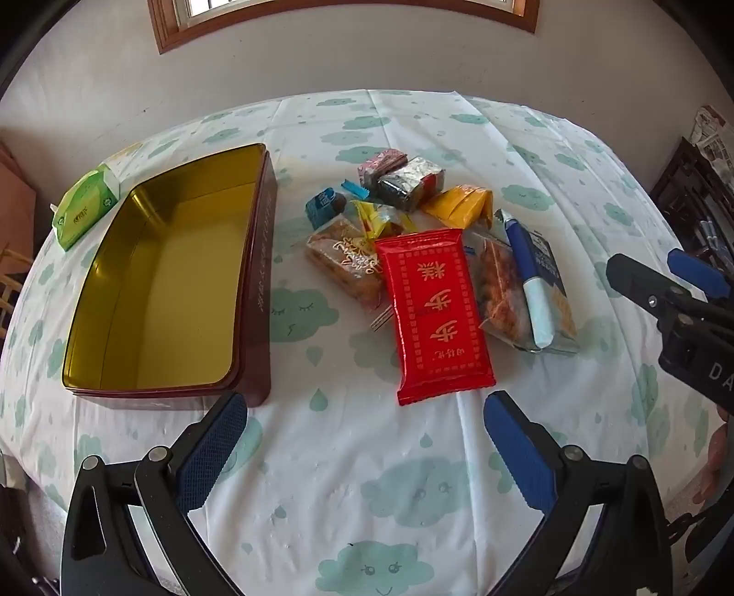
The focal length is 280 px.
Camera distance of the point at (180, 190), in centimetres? roughly 24.8 centimetres
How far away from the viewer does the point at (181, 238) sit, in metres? roughly 0.237 metres
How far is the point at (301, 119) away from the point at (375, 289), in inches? roughly 13.5 inches
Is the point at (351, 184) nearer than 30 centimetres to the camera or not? yes
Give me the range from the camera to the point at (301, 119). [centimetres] roughly 35.5 centimetres
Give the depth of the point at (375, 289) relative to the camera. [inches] roughly 7.5 inches
